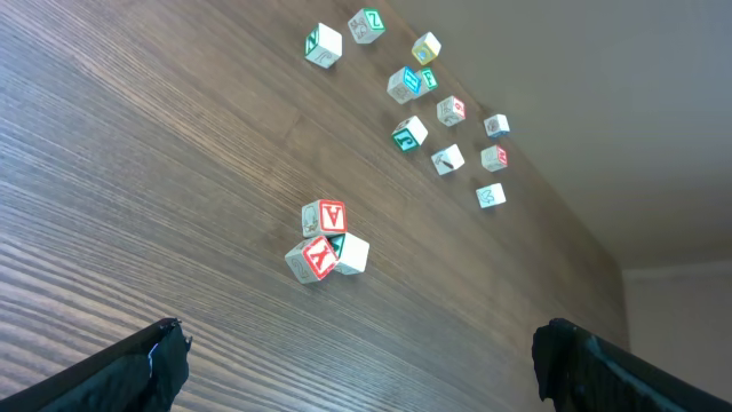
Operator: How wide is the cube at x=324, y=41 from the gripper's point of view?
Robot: 0.040 m
